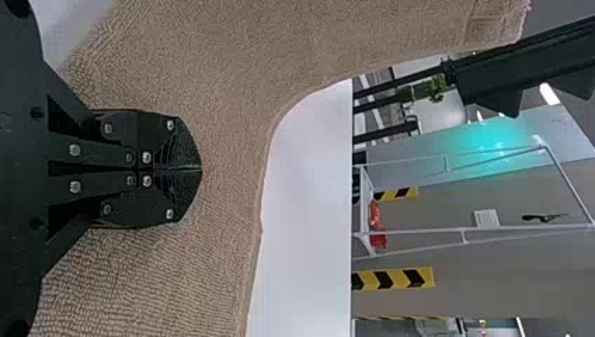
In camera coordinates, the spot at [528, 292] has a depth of 1.805 metres.
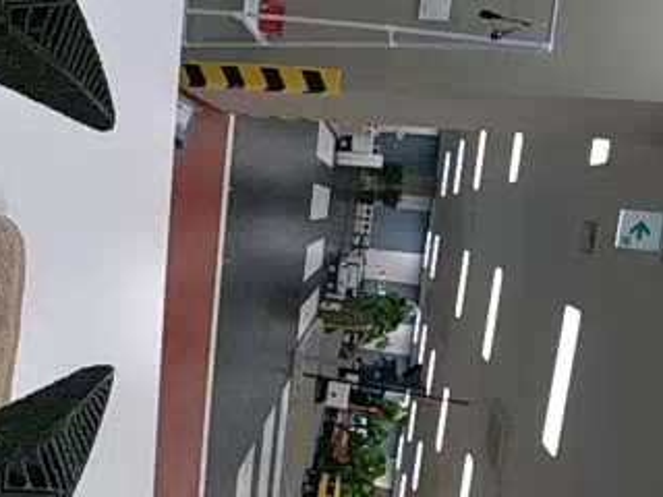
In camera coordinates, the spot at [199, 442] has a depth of 3.135 metres.
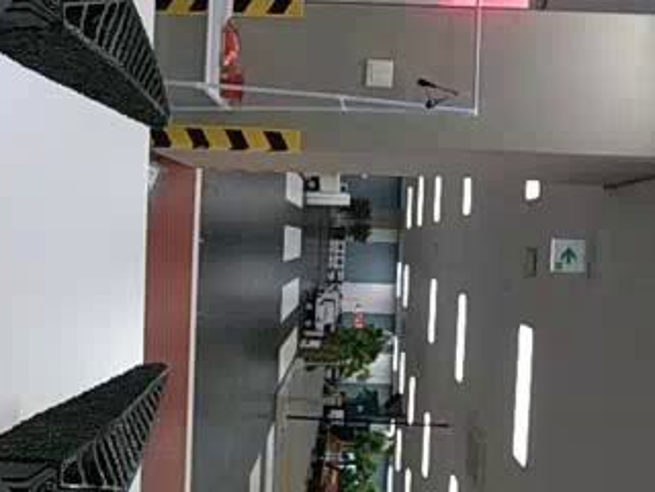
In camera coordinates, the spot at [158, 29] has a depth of 2.140 metres.
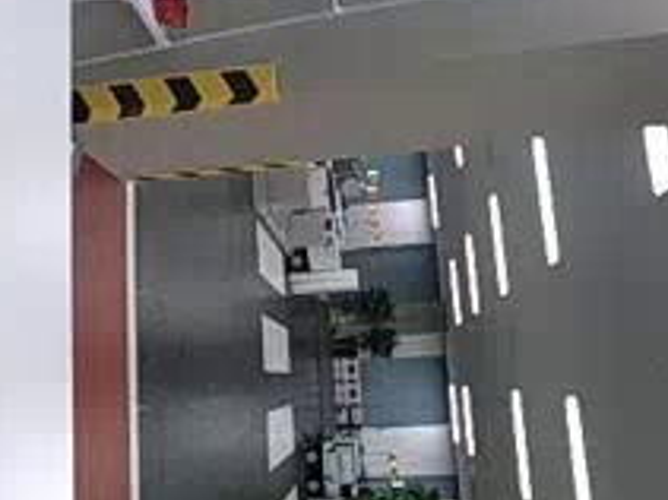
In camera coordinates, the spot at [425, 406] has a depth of 13.070 metres.
